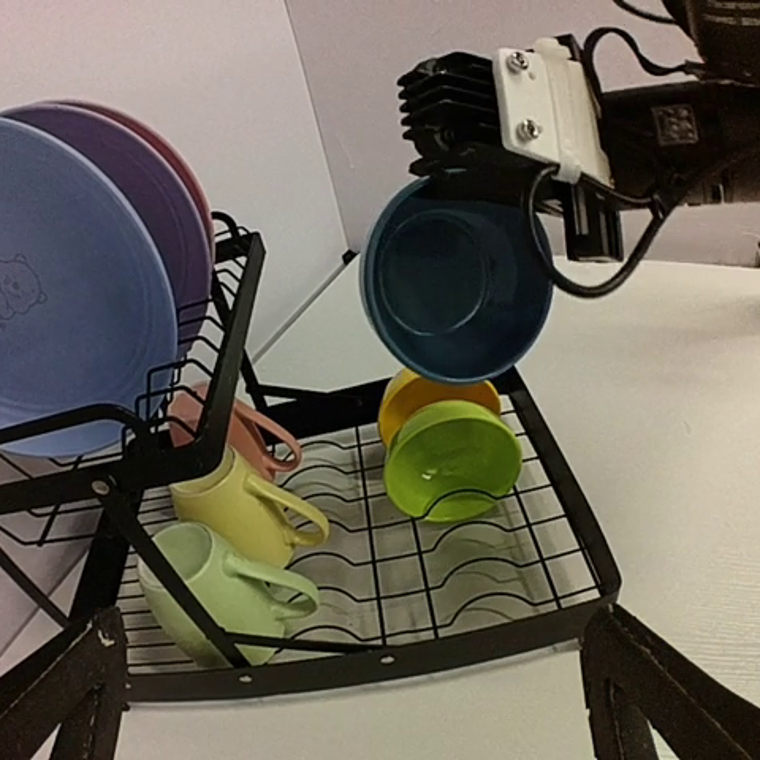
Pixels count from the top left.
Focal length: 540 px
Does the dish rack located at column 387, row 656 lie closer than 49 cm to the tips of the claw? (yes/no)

Yes.

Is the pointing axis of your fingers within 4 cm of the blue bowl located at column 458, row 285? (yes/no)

No.

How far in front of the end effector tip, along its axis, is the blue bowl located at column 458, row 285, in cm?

24.2 cm.

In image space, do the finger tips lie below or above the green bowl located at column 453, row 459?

Below.

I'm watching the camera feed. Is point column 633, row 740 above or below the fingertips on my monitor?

Below.

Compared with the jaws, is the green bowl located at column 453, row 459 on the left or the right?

Right.

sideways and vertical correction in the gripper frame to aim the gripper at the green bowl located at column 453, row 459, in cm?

Right: 7.9 cm, down: 16.0 cm.

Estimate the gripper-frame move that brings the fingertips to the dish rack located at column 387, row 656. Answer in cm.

Right: 2.0 cm, down: 20.6 cm, forward: 14.0 cm.

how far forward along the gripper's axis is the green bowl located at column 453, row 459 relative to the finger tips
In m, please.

0.295 m.

